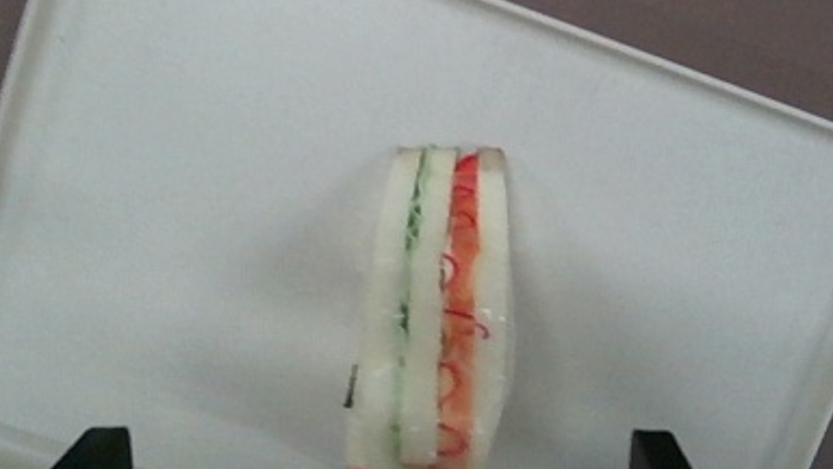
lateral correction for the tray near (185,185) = left
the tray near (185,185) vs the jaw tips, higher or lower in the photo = higher
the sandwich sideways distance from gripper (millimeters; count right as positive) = 7
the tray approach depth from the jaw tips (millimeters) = 203
